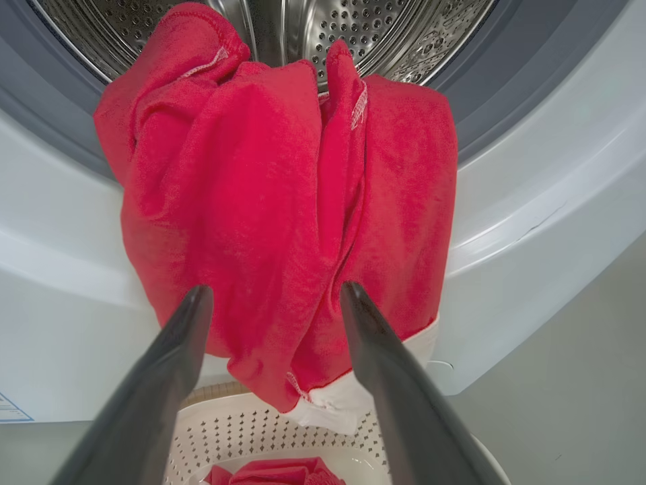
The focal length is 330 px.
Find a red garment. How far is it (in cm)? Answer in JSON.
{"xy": [274, 201], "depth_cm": 14.7}
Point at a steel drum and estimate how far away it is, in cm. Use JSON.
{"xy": [396, 27], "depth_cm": 42.6}
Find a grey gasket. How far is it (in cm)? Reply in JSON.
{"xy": [58, 121], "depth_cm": 16.1}
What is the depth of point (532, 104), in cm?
16.2
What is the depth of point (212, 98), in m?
0.14
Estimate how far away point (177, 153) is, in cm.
14.6
